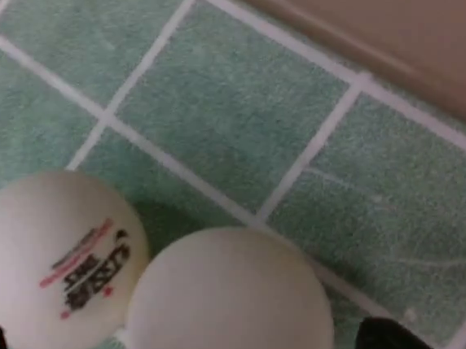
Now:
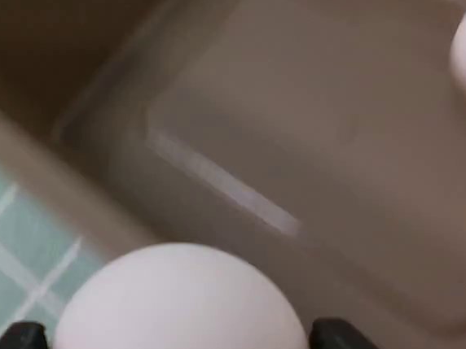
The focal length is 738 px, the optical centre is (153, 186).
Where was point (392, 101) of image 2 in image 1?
out of view
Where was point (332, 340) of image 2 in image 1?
on the gripper
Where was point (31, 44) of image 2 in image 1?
out of view
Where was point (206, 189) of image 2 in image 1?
out of view
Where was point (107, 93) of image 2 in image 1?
out of view
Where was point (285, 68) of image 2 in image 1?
out of view
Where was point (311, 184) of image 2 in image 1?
out of view
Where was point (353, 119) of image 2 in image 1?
out of view
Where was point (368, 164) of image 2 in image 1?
out of view
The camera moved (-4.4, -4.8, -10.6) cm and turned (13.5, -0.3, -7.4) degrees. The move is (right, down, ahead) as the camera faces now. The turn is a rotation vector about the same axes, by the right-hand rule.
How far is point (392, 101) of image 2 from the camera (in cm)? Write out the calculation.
Match in image 1: out of view, so can't triangulate
Depth ~ 31.2 cm
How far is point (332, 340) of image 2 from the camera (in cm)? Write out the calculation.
Match in image 1: it moves with the camera, so can't triangulate
Depth ~ 10.6 cm
